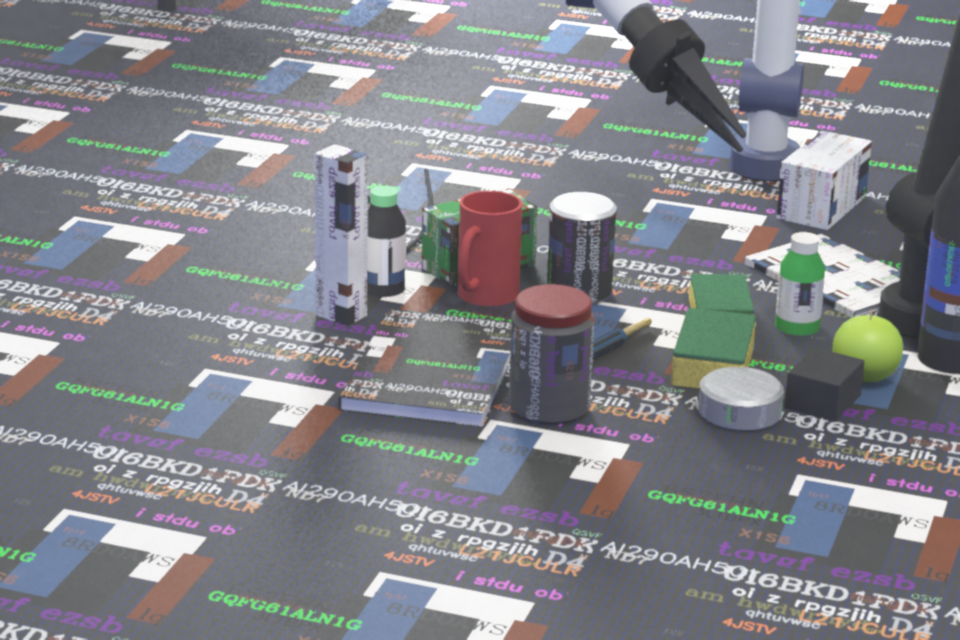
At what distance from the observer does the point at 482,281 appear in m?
2.654

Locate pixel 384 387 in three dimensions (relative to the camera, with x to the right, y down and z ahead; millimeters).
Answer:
(-98, 69, 2443)

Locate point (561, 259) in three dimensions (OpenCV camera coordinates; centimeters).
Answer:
(9.0, -6.7, 265.2)

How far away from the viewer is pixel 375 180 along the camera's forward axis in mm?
2995

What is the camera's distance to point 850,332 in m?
2.489

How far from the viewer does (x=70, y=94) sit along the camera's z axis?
324.9 cm

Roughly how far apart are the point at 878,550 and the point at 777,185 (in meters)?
0.895

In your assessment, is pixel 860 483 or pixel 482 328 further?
pixel 482 328

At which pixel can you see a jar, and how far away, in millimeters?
[551,354], 2373 millimeters

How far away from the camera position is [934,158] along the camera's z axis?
100.54 inches

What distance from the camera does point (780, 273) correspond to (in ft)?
8.554

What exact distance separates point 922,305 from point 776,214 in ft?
1.167

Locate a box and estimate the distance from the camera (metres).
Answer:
[341,234], 2.568 metres

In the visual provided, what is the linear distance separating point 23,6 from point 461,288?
1.210 meters

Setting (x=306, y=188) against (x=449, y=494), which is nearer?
(x=449, y=494)

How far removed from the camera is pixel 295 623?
2067mm

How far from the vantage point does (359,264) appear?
8.514 ft

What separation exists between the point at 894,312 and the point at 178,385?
0.782 meters

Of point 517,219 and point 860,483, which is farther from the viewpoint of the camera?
point 517,219
